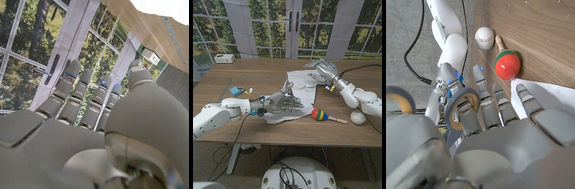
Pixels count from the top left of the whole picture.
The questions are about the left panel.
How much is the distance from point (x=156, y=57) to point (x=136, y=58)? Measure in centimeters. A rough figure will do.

about 13 cm

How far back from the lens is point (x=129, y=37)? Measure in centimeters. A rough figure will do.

about 63 cm

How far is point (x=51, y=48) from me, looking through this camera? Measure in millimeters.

about 433 mm

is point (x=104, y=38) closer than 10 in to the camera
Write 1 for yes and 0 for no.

0

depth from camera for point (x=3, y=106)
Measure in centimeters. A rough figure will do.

about 44 cm

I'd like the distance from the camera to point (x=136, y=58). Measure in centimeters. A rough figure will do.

about 76 cm

